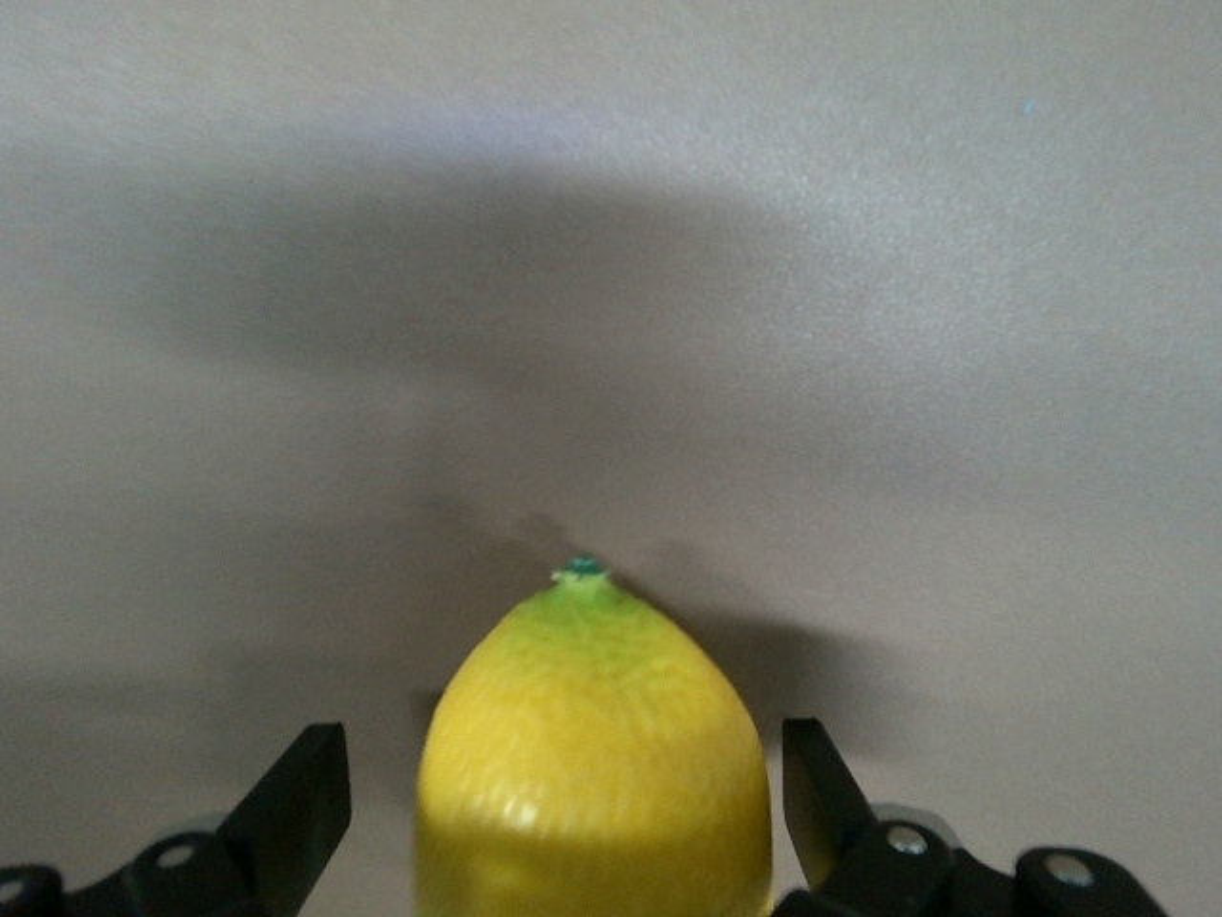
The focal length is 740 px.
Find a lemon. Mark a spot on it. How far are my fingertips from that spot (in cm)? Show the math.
Where the fingertips would meet: pixel (567, 730), depth ≈ 16.4 cm
Lemon: pixel (592, 784), depth ≈ 11.0 cm
Forward = object depth - fingertip depth = 11.0 - 16.4 = -5.4 cm
Right of the fingertips ≈ 0.7 cm
Down from the fingertips ≈ -1.1 cm
Total distance = √(forward² + right² + down²) = √((-5.4)² + 0.7² + (-1.1)²) = 5.6 cm
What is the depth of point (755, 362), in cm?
13.1
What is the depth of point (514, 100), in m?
0.122
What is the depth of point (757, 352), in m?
0.131
